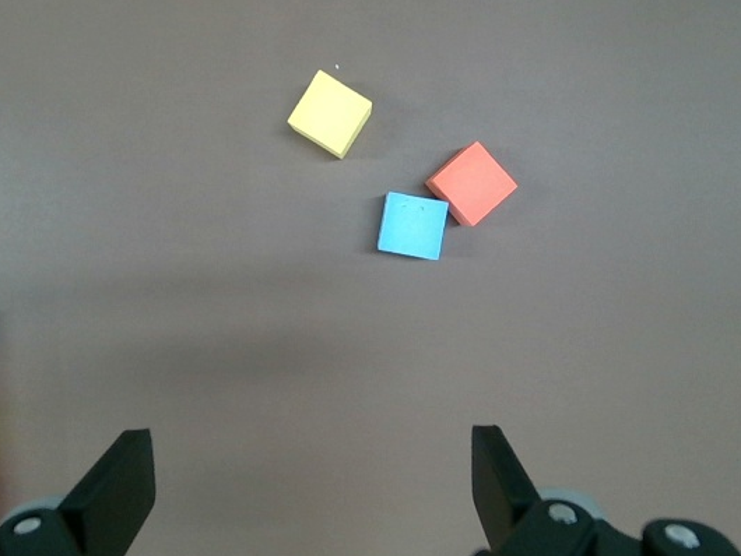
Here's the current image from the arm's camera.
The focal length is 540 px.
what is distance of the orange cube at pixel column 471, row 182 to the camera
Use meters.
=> ~0.531 m.
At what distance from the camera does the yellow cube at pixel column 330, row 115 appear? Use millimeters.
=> ~529 mm.
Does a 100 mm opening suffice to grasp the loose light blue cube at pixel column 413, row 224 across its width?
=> Yes.
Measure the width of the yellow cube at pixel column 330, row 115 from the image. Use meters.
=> ~0.066 m.
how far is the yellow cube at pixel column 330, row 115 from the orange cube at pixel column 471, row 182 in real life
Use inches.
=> ~6.0 in.
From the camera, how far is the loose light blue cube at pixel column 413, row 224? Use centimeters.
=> ~53.7 cm.
